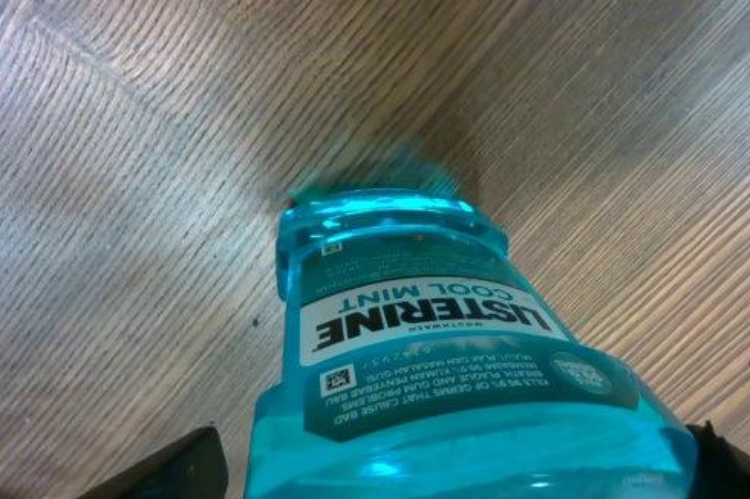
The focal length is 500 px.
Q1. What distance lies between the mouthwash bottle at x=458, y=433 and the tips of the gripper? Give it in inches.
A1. 1 inch

